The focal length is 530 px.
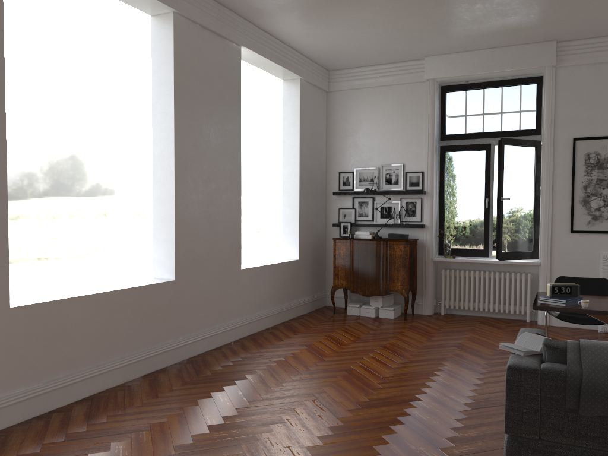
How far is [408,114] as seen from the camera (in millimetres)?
8337

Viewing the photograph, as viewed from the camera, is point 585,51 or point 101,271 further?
point 101,271

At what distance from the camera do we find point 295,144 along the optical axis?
810 cm

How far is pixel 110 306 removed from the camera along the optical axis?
475 cm

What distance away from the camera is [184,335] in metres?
5.71

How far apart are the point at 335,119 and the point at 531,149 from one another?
312 cm

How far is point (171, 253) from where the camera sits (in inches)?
218

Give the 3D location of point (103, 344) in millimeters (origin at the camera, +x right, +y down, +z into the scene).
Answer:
(-1785, 931, 4688)

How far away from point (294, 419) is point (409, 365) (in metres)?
1.89

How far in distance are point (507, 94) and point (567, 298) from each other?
13.7 feet

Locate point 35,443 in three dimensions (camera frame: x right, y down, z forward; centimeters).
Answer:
(-184, 140, 361)

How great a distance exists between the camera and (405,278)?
25.6 ft

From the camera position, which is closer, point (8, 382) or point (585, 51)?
point (8, 382)

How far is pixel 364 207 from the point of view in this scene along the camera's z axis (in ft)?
28.5

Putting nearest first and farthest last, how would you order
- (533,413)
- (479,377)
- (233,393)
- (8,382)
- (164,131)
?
1. (533,413)
2. (8,382)
3. (233,393)
4. (479,377)
5. (164,131)

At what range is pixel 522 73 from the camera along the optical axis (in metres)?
7.70

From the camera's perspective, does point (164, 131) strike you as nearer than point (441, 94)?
Yes

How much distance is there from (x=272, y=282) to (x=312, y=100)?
3.07m

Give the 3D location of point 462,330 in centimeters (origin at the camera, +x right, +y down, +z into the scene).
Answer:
(218, 125, 721)

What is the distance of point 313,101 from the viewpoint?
8.46 meters

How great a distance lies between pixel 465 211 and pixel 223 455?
19.8 feet

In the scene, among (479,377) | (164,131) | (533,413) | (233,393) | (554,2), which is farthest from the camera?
(554,2)

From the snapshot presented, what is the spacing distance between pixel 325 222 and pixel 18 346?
18.9 ft
